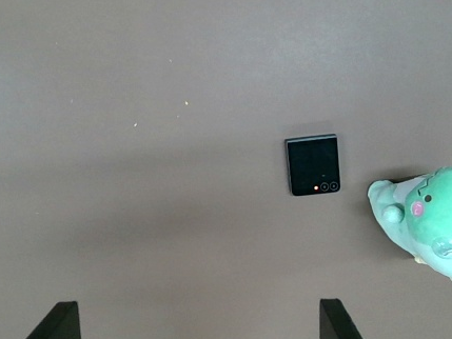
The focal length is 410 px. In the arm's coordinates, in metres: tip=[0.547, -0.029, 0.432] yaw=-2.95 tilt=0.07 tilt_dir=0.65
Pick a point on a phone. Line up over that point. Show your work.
Phone: pixel (312, 155)
Going straight down, the gripper lands at: (235, 156)
Error right in the image ≈ 0.110 m
Error up in the image ≈ 0.002 m
Image right, in the arm's axes = (cos(yaw), sin(yaw)) = (cos(-2.95), sin(-2.95)) = (-0.982, -0.190)
Image up, in the arm's axes = (-sin(yaw), cos(yaw)) = (0.190, -0.982)
Move = error right × image right + error up × image up = 0.110 × (-0.982, -0.190) + 0.002 × (0.190, -0.982) = (-0.108, -0.023) m
Target = tip + move = (0.547, -0.029) + (-0.108, -0.023) = (0.439, -0.052) m
Distance to move = √((-0.108)² + (-0.023)²) = 0.110 m
Lined up before the move (within 0.02 m)? 0.110 ≥ 0.02, so no
